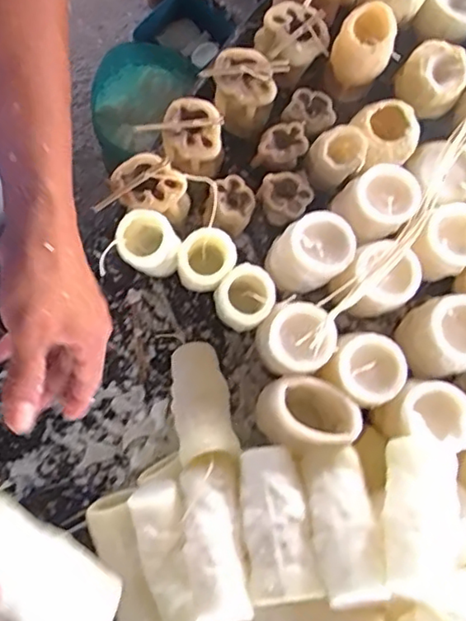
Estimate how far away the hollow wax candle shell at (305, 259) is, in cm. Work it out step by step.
Edges: (271, 278), (350, 227)
True size ≈ 9.0 cm
Apparent size = √((350 − 271)² + (278 − 227)²) = 94 px
Focal length ≈ 590 px
Depth = focal length × true size ÷ apparent size = 590 × 9.0 ÷ 94 = 56.5 cm
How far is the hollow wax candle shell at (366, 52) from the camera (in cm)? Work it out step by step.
Edges: (385, 3), (340, 89)
True size ≈ 10.4 cm
Apparent size = √((385 − 340)² + (89 − 3)²) = 97 px
Depth = focal length × true size ÷ apparent size = 590 × 10.4 ÷ 97 = 63.3 cm
